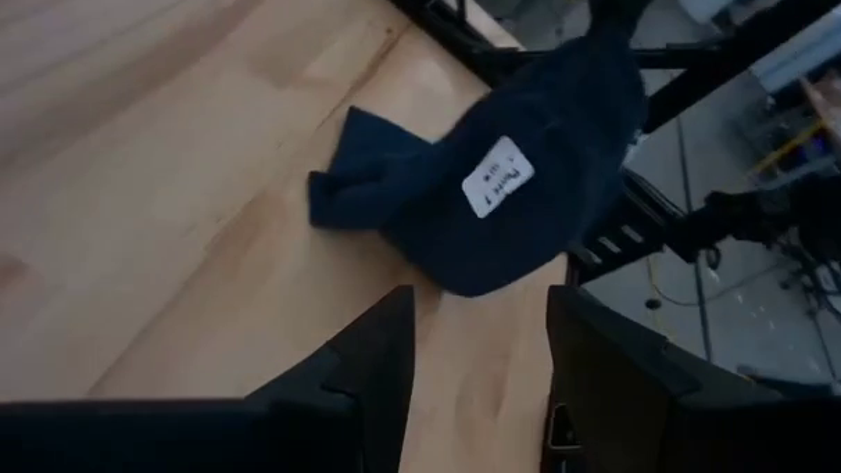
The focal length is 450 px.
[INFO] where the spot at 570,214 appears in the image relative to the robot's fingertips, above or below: above
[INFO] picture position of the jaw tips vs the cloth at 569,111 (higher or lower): lower
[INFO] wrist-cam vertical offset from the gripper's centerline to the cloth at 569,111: up 28 mm
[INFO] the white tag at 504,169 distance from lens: 307 mm
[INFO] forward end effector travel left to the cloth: 191 mm
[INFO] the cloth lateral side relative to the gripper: right
